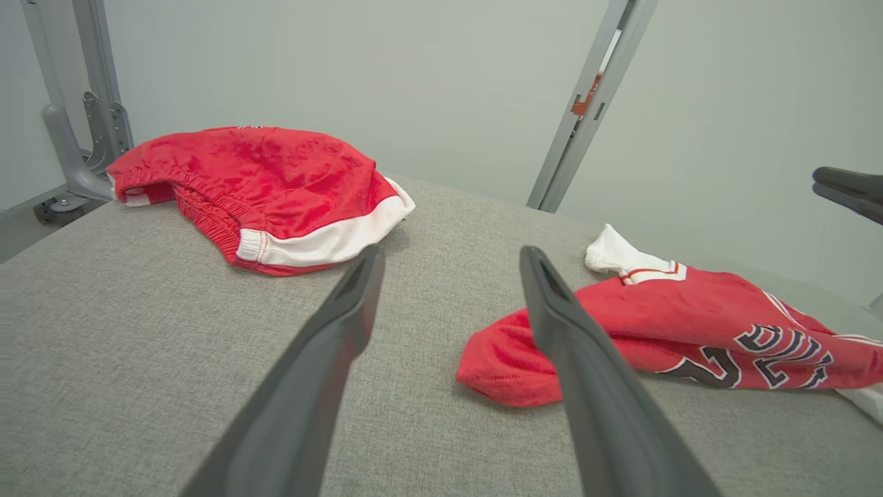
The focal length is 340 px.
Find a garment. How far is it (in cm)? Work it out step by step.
Pixel: (283, 194)
Opposite edges: (110, 180), (403, 217)
Apparent size = sqrt((403 - 110)**2 + (217 - 180)**2) = 295 px
Physical size ~ 25.6 cm
Distance from the camera = focal length * physical size / apparent size = 340 * 25.6 / 295 = 29.5 cm
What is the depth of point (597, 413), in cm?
6.1
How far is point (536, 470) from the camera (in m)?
0.185
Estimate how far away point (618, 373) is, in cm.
6.6
